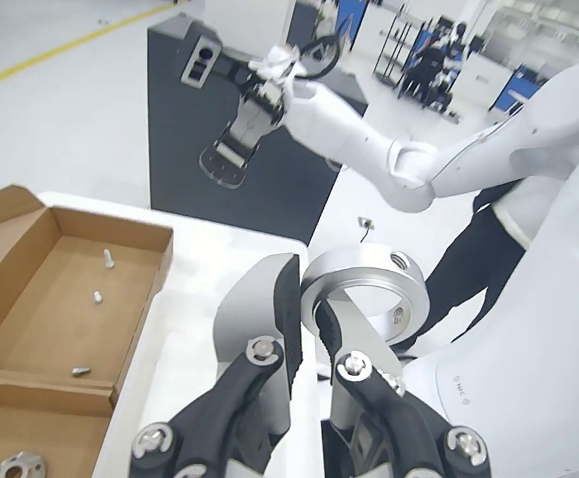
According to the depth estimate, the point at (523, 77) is 18 ft from the camera.
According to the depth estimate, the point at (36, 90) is 8 ft from the camera.
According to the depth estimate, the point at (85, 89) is 9 ft from the camera.
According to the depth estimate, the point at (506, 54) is 19 ft from the camera.
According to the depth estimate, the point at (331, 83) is 4 ft from the camera.
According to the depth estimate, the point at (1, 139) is 6 ft from the camera.
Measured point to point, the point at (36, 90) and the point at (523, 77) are 22 ft apart.
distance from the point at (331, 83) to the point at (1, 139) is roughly 7 ft
